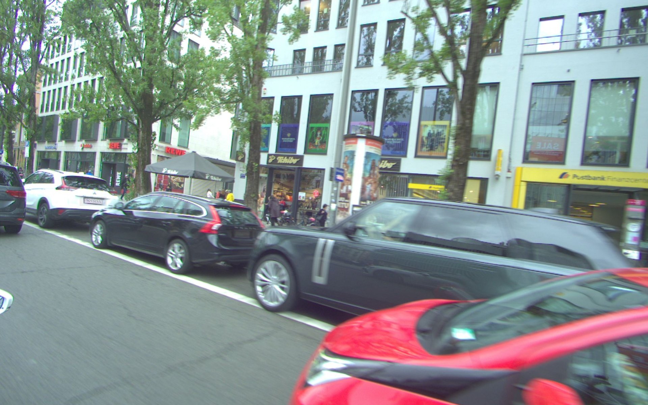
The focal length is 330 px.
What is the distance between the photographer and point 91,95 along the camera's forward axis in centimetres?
1710

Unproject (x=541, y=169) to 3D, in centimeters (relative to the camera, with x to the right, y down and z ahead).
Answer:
(949, -176, 1463)

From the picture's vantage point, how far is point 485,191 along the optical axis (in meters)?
15.6

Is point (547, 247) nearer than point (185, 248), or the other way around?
point (547, 247)

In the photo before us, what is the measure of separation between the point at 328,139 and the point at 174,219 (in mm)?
14302

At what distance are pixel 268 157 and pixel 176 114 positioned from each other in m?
5.97

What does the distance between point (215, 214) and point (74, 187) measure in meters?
6.11

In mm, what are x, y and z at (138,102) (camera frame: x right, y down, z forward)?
(-9156, -5148, 16273)

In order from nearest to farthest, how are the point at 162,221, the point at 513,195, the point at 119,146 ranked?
1. the point at 162,221
2. the point at 513,195
3. the point at 119,146

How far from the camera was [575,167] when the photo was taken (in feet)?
46.7

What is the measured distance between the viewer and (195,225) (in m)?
6.01

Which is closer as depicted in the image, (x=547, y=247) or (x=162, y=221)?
(x=547, y=247)

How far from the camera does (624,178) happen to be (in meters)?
13.3

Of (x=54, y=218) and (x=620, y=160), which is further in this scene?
(x=620, y=160)

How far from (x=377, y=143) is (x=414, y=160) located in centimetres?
579

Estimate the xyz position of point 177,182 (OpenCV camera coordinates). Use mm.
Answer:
(-14358, -2715, 32248)

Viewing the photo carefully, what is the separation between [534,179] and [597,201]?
11.5 feet

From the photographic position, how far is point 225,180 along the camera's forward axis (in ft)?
49.3

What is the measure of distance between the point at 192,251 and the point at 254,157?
7287 millimetres

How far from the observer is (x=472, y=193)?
51.9 ft

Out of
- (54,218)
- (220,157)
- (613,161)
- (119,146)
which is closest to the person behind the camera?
(54,218)

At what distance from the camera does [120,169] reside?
1251 inches

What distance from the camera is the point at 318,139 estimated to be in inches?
792
